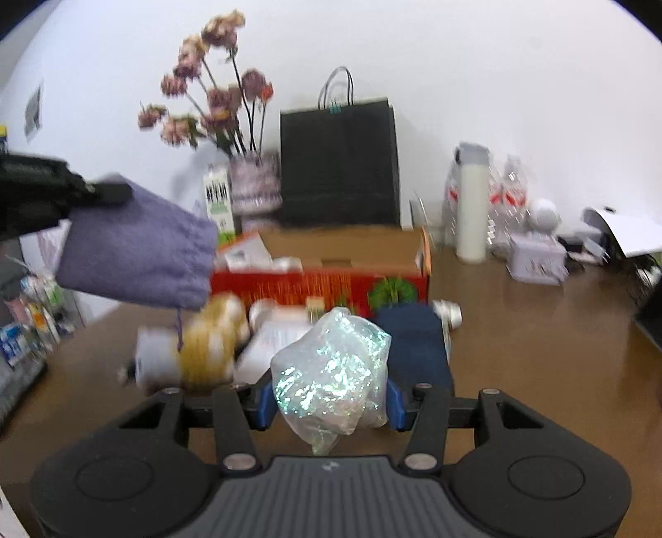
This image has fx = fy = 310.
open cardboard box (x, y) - (344,253)
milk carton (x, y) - (219,198)
